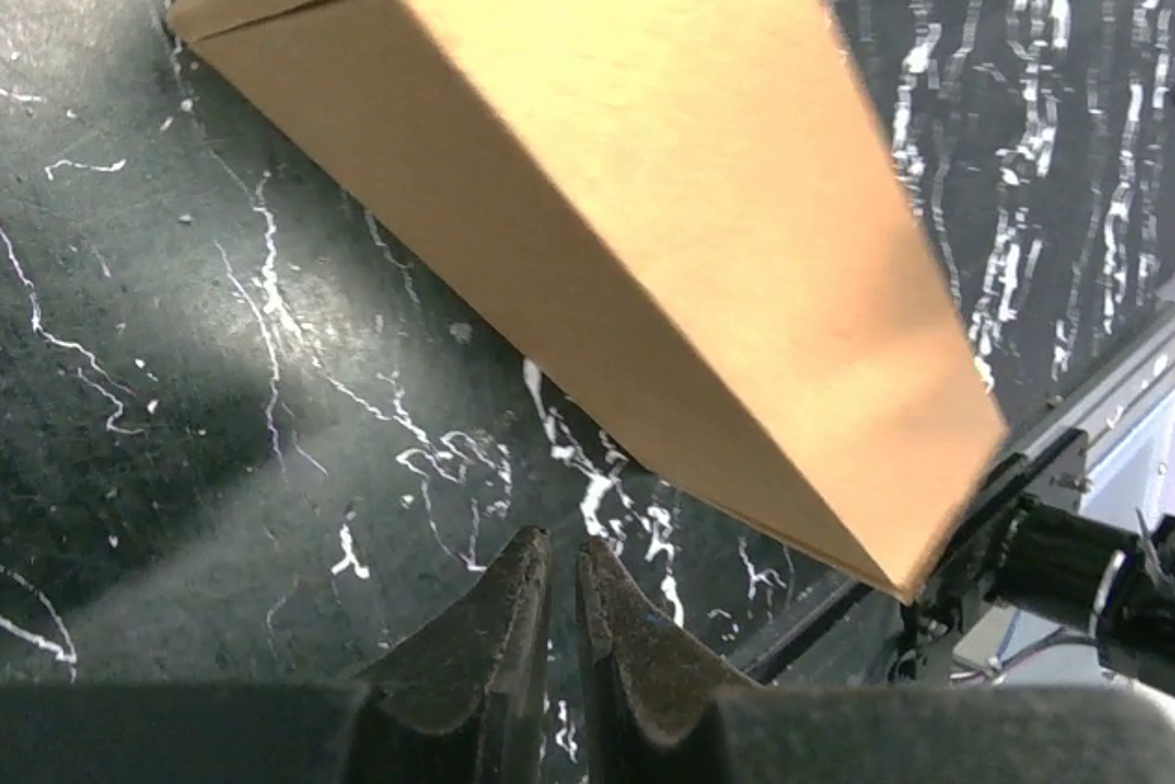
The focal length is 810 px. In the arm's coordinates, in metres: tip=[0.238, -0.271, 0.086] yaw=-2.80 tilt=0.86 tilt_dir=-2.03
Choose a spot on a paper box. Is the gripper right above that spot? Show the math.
Paper box: pixel (617, 153)
Where the gripper would land: (382, 456)
Gap right in the picture ≈ -0.007 m (as if seen from straight overhead; perspective puts the point's pixel right of the landing spot)
Gap up in the picture ≈ 0.068 m
Picture right, in the arm's axes = (cos(yaw), sin(yaw)) = (cos(-2.80), sin(-2.80)) = (-0.942, -0.335)
Picture up, in the arm's axes = (-sin(yaw), cos(yaw)) = (0.335, -0.942)
Move = gap right × picture right + gap up × picture up = -0.007 × (-0.942, -0.335) + 0.068 × (0.335, -0.942) = (0.029, -0.062) m
New position = tip + move = (0.238, -0.271) + (0.029, -0.062) = (0.267, -0.333) m
Length of the move = √(0.029² + (-0.062)²) = 0.068 m
Lined up (within 0.02 m)? 0.068 ≥ 0.02, so no
